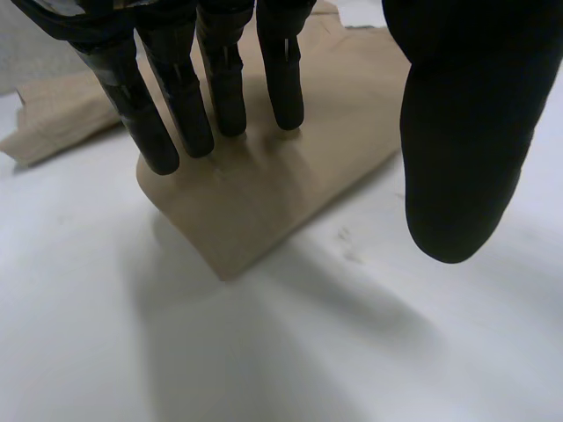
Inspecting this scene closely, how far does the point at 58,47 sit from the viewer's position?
59.9cm

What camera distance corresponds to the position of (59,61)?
0.61 meters

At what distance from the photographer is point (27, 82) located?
59.6 cm

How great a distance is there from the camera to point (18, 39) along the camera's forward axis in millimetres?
566
